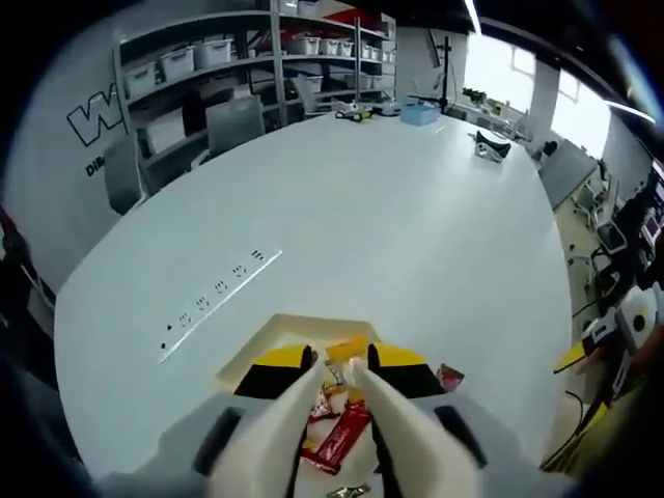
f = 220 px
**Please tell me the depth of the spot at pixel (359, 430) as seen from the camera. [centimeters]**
16.4 centimeters.

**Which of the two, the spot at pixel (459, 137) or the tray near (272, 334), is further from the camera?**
The spot at pixel (459, 137).

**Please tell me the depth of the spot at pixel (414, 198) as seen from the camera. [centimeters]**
45.9 centimeters.

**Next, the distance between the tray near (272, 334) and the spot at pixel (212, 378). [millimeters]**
107 millimeters.

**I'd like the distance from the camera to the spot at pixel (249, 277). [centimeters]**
32.3 centimeters.

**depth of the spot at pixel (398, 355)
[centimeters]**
8.8 centimeters.

